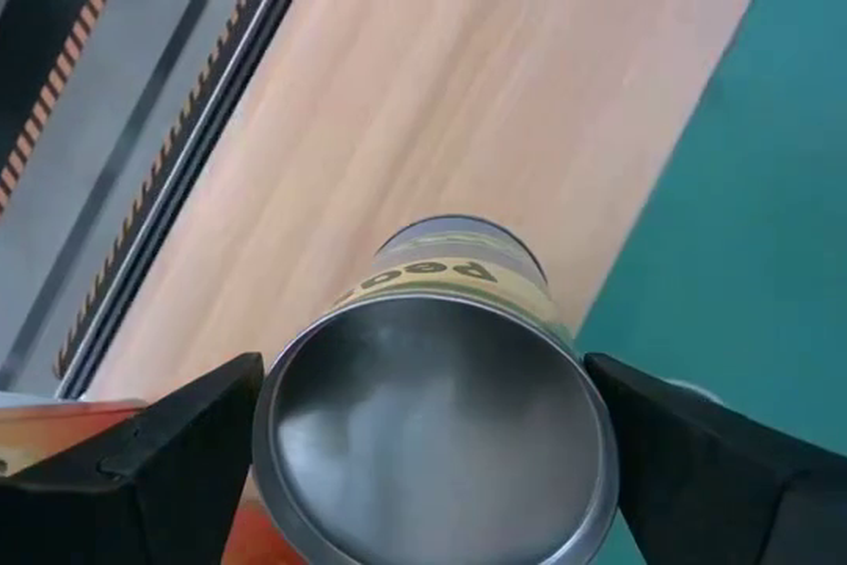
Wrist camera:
[request] How much up-down offset separates the can located at x=436, y=440 from the TCP's approach line in the tool frame? Use a full sentence.
[reply] The gripper-frame vertical offset from the gripper line to the can located at x=436, y=440 comes out to 0.3 inches down.
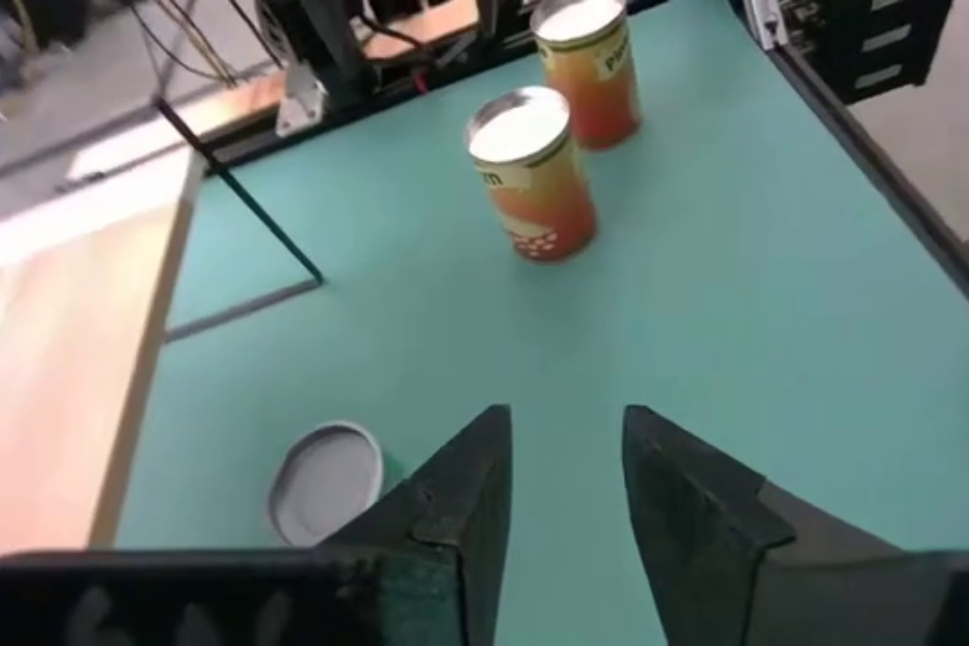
[request] How much up-down offset separates the can located at x=519, y=142 from the TCP's approach line in the tool frame? Use a full sentence.
[reply] The gripper-frame vertical offset from the gripper line to the can located at x=519, y=142 comes out to 1.6 inches up.
